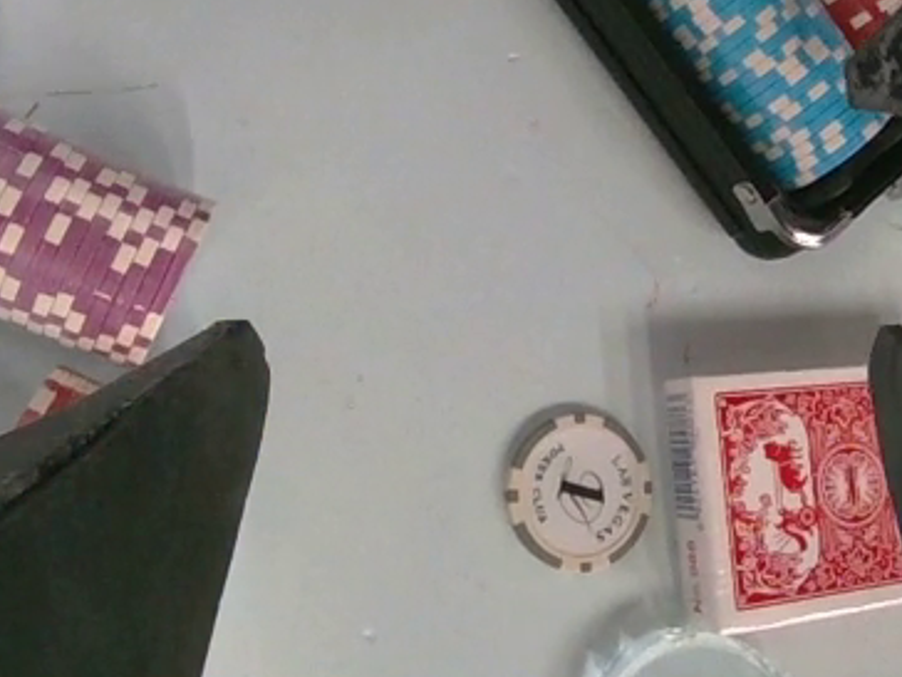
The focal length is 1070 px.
Before the grasp: does the chip at pixel x=578, y=492 fit within a 0.1 m grip aperture? Answer in JSON.
Answer: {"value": true}
